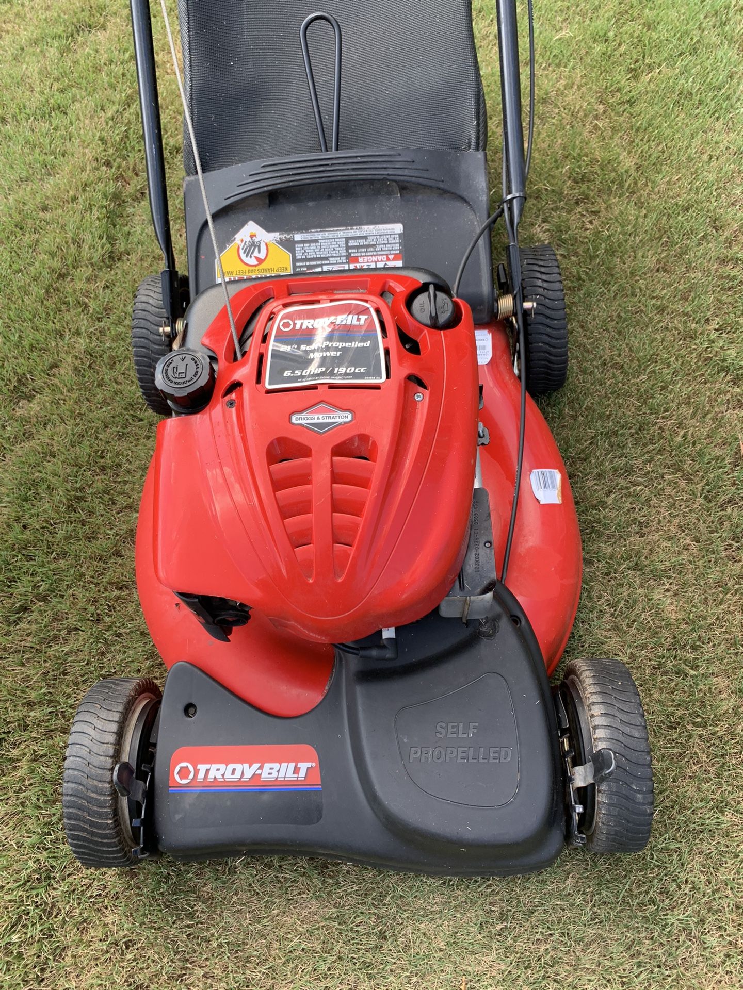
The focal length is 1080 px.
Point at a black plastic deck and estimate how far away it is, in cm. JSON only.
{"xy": [389, 759], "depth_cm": 127.5}
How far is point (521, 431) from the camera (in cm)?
150.0
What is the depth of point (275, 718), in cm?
132.5
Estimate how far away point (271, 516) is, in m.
1.167
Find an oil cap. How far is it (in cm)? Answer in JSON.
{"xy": [186, 379], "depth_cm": 122.3}
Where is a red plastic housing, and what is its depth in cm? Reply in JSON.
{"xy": [345, 498], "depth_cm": 116.6}
